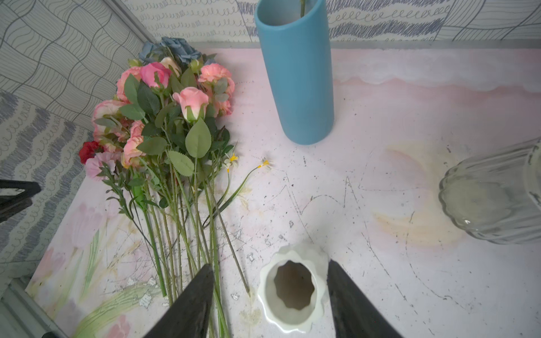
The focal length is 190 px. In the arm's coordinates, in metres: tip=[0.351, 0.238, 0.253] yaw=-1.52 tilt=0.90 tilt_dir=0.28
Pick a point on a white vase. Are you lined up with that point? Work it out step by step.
White vase: at (292, 306)
Spot straight below the gripper: (292, 265)
Offset right in the picture ≈ -0.001 m
Offset up in the picture ≈ -0.028 m
Picture right, in the arm's axes = (cos(yaw), sin(yaw)) = (cos(-1.52), sin(-1.52)) = (0.051, -0.999)
Picture up, in the arm's axes = (-sin(yaw), cos(yaw)) = (0.999, 0.051)
Move = offset right × picture right + offset up × picture up = -0.001 × (0.051, -0.999) + (-0.028) × (0.999, 0.051) = (-0.028, 0.000) m
Goal = tip + move = (0.351, 0.238) + (-0.028, 0.000) = (0.323, 0.238) m
Distance to move = √((-0.028)² + 0.000²) = 0.028 m
Lined up (within 0.02 m)? 0.028 ≥ 0.02, so no
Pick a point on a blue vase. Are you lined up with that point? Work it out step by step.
Blue vase: at (294, 38)
Spot straight below the gripper: (292, 265)
Offset right in the picture ≈ 0.017 m
Offset up in the picture ≈ 0.186 m
Picture right, in the arm's axes = (cos(yaw), sin(yaw)) = (cos(-1.52), sin(-1.52)) = (0.051, -0.999)
Picture up, in the arm's axes = (-sin(yaw), cos(yaw)) = (0.999, 0.051)
Move = offset right × picture right + offset up × picture up = 0.017 × (0.051, -0.999) + 0.186 × (0.999, 0.051) = (0.187, -0.007) m
Goal = tip + move = (0.351, 0.238) + (0.187, -0.007) = (0.538, 0.231) m
Distance to move = √(0.187² + (-0.007)²) = 0.187 m
Lined up (within 0.02 m)? 0.187 ≥ 0.02, so no
